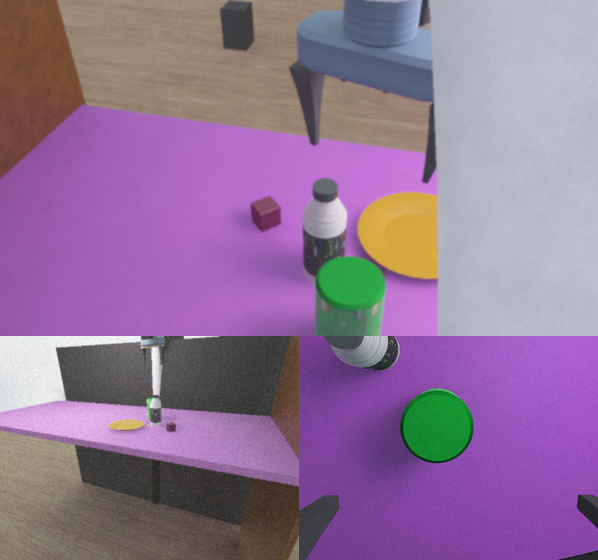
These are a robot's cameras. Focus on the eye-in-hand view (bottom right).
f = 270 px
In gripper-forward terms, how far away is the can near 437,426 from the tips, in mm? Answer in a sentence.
The along-axis distance from the fingertips to the can near 437,426 works out to 159 mm.

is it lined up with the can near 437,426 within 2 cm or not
Yes.

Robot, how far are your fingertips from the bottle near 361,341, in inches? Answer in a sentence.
Measured from the fingertips, the bottle near 361,341 is 6.9 in away.

